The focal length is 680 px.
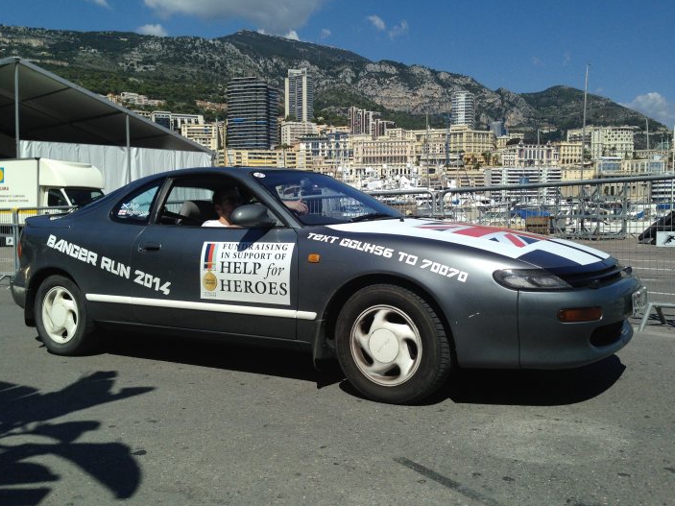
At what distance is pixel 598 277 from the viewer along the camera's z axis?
12.8ft

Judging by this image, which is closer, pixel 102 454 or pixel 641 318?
pixel 102 454

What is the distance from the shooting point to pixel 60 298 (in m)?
5.38

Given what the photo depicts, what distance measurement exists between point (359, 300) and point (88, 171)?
1967 cm

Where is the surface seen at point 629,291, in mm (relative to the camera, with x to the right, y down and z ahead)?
(1743, 229, 4067)

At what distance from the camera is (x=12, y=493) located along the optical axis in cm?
287

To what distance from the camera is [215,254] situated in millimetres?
4492

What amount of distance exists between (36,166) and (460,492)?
19.6 metres

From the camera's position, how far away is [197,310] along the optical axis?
15.0 feet

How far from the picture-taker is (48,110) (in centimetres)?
3061

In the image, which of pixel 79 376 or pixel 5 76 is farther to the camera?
pixel 5 76

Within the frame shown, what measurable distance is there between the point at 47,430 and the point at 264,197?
1.91 metres

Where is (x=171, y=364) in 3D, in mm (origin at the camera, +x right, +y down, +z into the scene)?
(-1260, 845, 5161)

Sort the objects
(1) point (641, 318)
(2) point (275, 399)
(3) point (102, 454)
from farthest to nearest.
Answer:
(1) point (641, 318) > (2) point (275, 399) > (3) point (102, 454)

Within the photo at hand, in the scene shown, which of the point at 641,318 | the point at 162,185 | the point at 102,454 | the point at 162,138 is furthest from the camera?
the point at 162,138

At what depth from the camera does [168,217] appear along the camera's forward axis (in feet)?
16.3

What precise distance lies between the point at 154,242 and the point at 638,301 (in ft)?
10.8

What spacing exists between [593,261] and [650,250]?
9.72ft

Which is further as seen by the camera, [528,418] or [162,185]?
[162,185]

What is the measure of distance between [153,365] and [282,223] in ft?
5.45

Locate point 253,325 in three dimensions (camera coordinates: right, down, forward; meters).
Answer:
(-0.54, 0.46, 4.37)

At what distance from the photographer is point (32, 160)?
19.8 meters

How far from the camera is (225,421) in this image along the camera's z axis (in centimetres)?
378
